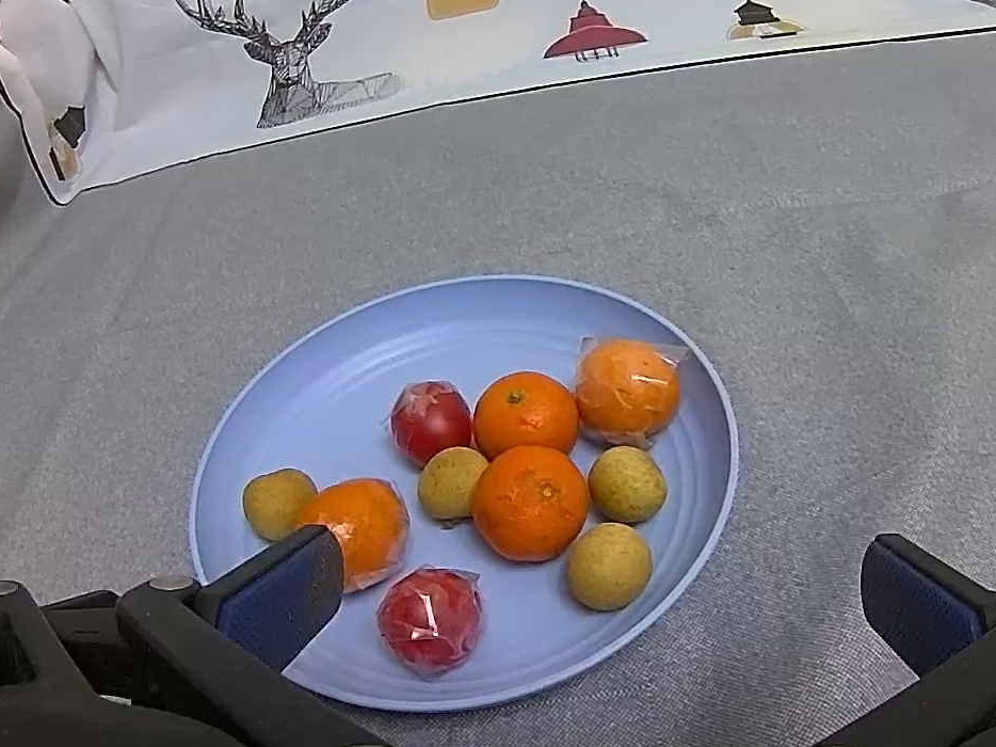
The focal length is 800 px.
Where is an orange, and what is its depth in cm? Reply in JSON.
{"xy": [531, 492], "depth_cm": 25.1}
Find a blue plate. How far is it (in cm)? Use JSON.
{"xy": [318, 406], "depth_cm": 32.4}
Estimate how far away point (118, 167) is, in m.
0.57
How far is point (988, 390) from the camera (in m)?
0.29
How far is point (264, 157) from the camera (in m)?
0.54
